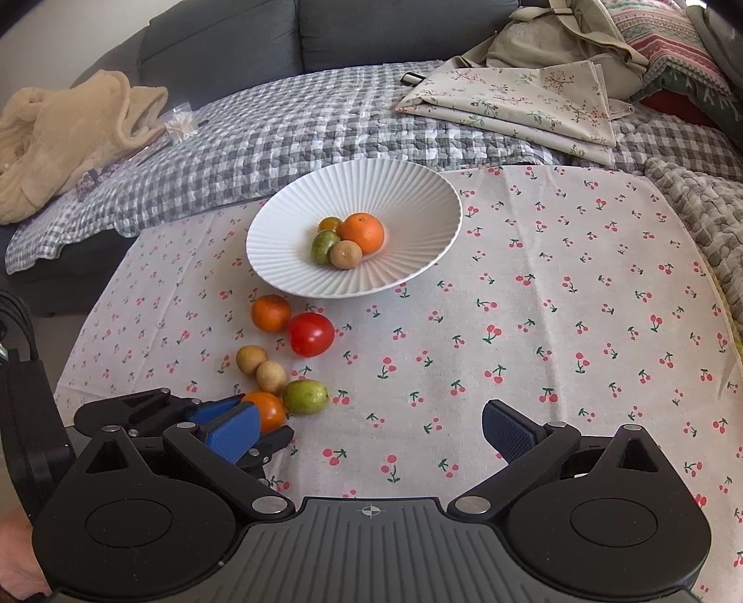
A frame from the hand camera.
- Which of the red tomato near (310, 331) and the grey checked quilt near (267, 135) is at the front, depth-wise?
- the red tomato
- For my lab report, what is the width of the green fruit near (305, 396) (centimeters)?
- 3.5 cm
- Would you say the white ribbed bowl near (419, 210) or the green fruit near (305, 396) is farther from the camera?
- the white ribbed bowl
- Wider than 8 cm? I mean the red tomato near (310, 331).
- no
